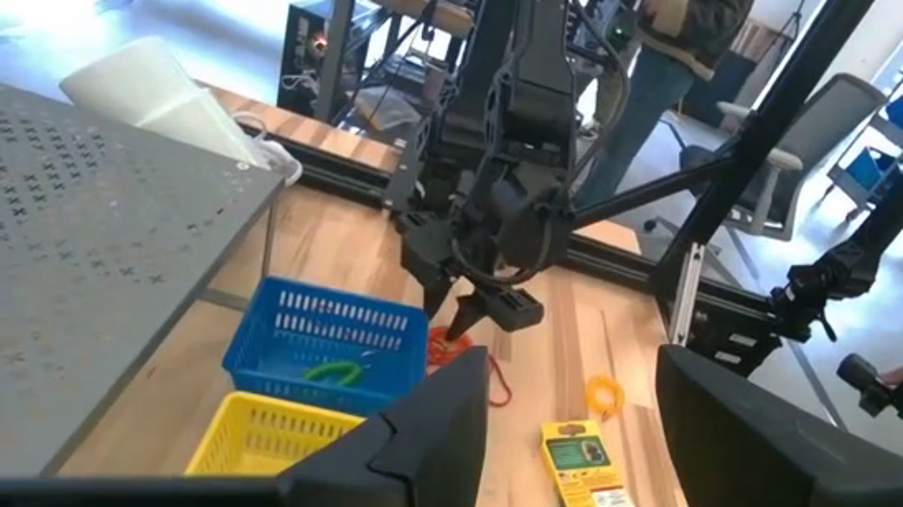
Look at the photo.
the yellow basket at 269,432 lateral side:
left
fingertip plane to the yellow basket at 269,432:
9.2 inches
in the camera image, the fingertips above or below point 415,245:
below
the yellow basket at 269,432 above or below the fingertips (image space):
below
